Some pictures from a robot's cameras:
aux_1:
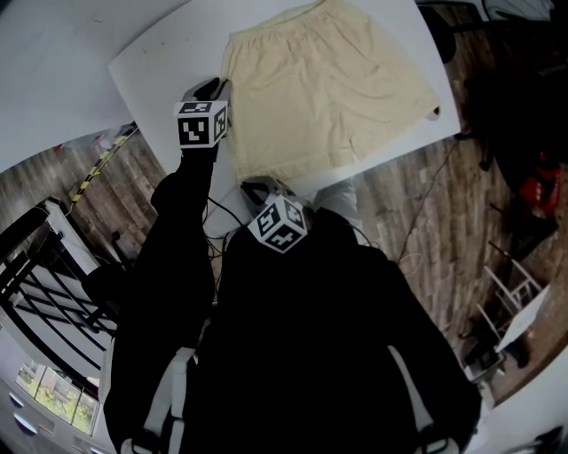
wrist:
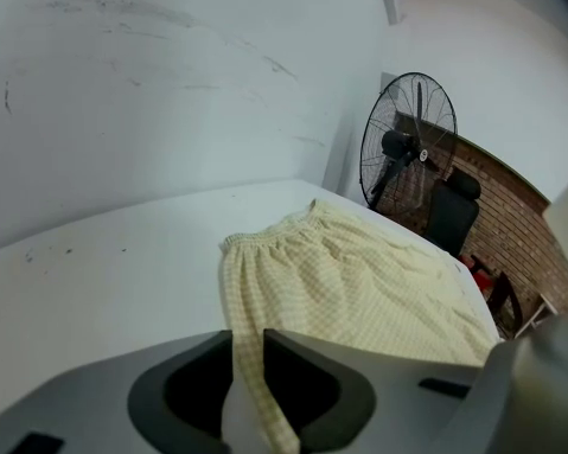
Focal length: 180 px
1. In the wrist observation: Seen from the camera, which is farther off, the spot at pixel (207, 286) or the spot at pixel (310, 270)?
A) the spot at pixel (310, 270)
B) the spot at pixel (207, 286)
A
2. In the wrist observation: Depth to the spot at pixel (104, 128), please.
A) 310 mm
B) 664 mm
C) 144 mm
C
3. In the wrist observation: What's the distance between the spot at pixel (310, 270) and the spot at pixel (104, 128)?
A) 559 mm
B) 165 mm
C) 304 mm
C
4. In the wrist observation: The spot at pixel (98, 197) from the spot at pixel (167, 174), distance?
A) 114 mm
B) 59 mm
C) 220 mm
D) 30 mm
A
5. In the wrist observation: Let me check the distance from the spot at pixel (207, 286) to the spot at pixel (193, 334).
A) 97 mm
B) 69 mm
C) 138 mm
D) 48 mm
D
